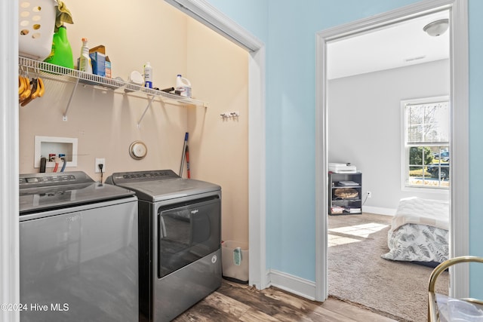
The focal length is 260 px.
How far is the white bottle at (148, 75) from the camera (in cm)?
210.0
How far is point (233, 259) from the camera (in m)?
2.305
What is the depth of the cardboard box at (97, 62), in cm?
177.1
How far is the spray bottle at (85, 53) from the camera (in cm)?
170.6
